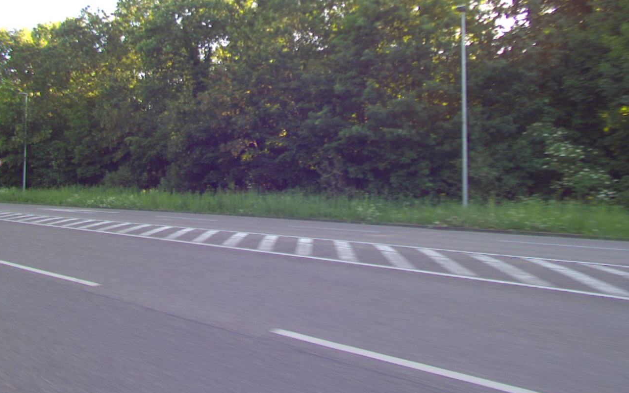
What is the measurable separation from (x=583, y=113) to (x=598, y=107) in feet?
2.49

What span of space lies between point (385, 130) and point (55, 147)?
3003 centimetres

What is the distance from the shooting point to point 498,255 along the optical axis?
9.64 metres

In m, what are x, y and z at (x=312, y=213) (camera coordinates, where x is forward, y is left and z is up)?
(19.55, 0.11, -0.64)

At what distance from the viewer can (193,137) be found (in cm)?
2883

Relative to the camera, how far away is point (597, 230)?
15.0 metres

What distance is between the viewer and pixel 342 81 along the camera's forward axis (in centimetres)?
2421

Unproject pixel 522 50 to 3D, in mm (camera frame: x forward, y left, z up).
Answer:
(24374, -9843, 6822)

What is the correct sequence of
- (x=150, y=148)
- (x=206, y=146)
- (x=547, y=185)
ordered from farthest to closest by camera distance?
1. (x=150, y=148)
2. (x=206, y=146)
3. (x=547, y=185)

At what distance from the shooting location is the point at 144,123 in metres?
35.6

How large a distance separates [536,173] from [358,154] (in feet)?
28.7

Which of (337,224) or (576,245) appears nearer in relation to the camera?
(576,245)

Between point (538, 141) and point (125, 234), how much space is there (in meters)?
17.9

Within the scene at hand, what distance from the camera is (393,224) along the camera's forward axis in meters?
17.7

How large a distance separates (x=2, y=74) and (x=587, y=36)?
44.3 metres

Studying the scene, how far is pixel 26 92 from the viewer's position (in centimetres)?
4154

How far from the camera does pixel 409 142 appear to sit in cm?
2598

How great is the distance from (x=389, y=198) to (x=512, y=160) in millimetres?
5571

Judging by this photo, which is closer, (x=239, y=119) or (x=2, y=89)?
(x=239, y=119)

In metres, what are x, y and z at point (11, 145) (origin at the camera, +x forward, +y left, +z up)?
(37.37, 24.92, 3.97)

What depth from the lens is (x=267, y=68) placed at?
27986 millimetres

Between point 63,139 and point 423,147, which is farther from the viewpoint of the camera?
point 63,139

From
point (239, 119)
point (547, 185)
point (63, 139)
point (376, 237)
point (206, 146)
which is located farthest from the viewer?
point (63, 139)
